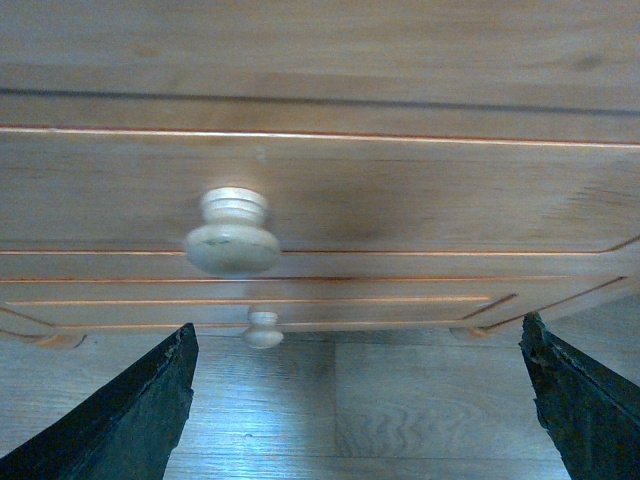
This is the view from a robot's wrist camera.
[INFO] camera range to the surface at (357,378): 410 mm.
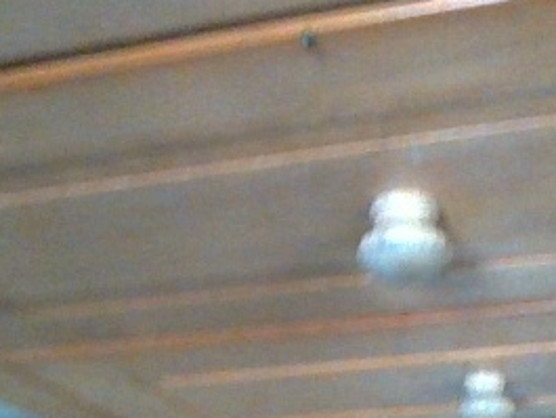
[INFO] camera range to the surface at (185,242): 250 mm.
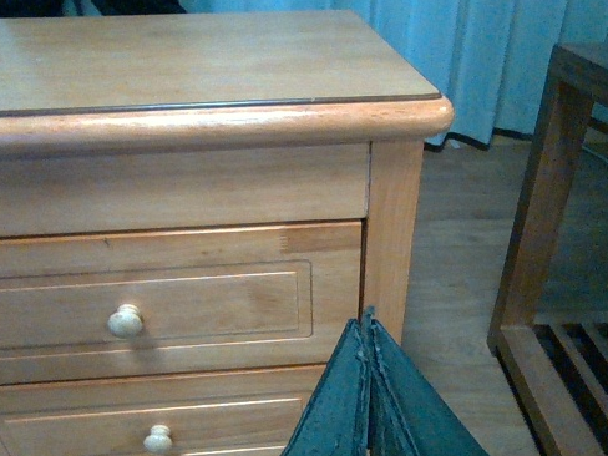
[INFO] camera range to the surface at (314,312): 406 mm.
